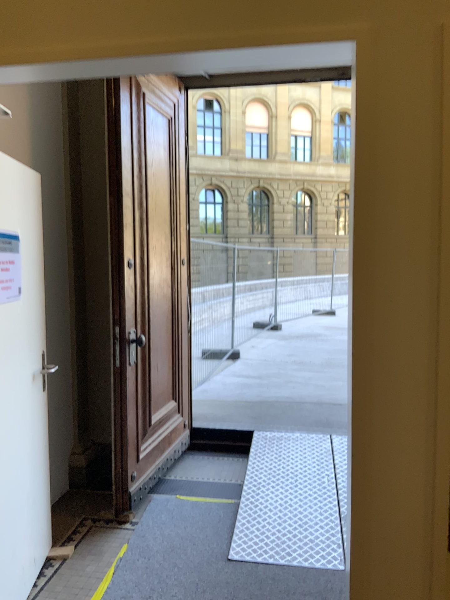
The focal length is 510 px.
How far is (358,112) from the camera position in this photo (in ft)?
3.34

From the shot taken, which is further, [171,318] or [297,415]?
[297,415]

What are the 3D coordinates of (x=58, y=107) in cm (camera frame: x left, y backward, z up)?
(110, -336, 123)

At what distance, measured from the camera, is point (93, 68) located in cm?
116

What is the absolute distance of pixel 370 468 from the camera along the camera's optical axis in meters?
1.07

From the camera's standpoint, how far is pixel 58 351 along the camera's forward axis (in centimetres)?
329

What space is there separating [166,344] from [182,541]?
1.29 metres

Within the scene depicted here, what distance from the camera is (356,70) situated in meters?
1.01

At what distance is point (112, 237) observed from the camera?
2.89 m

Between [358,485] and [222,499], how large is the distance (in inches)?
94.3

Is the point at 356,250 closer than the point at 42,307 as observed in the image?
Yes

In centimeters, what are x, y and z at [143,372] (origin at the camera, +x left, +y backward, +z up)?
(52, -323, -51)

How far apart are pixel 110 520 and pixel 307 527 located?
1140mm

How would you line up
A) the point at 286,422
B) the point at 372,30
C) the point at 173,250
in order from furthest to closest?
the point at 286,422
the point at 173,250
the point at 372,30

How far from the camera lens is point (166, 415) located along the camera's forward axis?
11.6 ft

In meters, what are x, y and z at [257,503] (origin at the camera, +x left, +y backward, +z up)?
(-0.20, -3.06, -1.28)

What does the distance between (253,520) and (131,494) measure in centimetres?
75

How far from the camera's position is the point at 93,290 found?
3.62 m

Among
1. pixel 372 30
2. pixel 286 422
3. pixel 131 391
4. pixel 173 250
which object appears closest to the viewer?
pixel 372 30

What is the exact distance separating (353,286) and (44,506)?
2303mm

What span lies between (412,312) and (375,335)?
0.09 metres

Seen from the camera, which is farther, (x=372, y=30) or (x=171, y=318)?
(x=171, y=318)

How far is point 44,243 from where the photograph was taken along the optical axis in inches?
122
